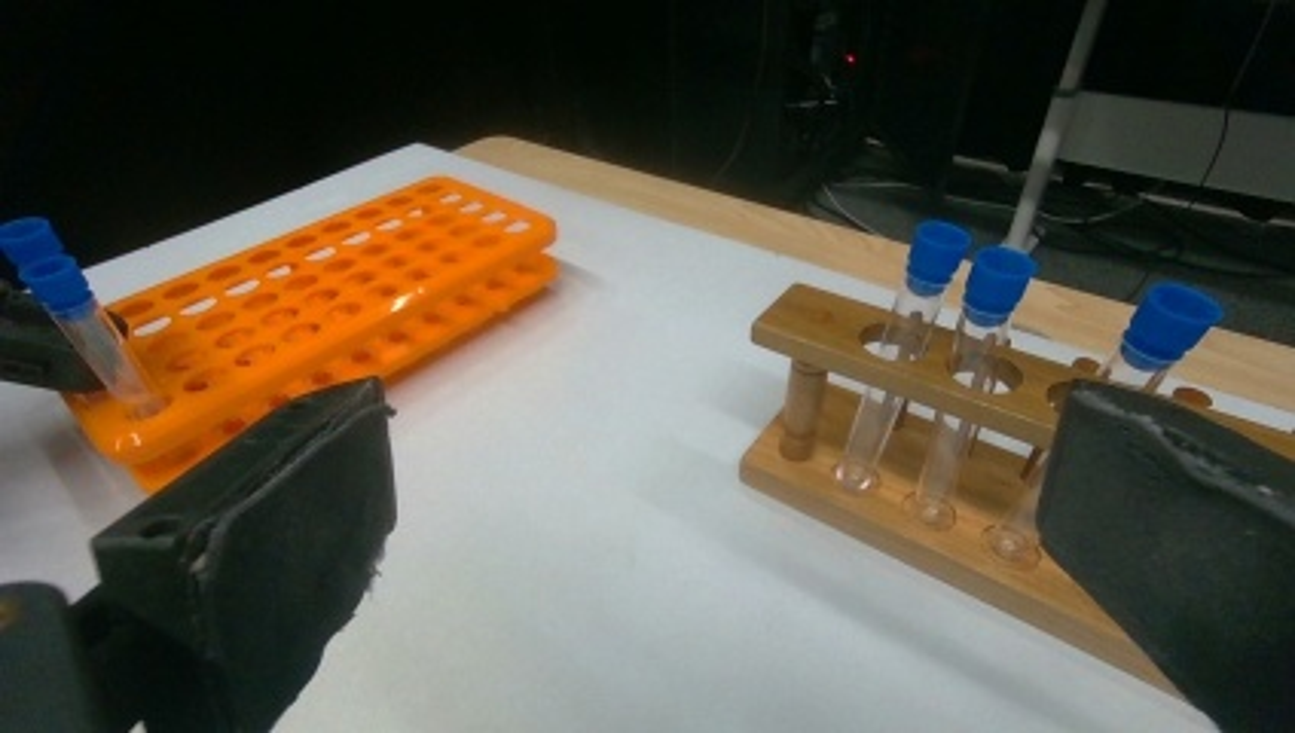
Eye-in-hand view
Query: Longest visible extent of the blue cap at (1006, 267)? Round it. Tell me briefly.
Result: Around 0.02 metres, longest side.
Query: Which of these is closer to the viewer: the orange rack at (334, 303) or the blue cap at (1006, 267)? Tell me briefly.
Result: Closer: the blue cap
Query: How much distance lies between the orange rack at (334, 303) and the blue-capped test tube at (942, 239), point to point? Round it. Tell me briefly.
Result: Around 0.28 metres.
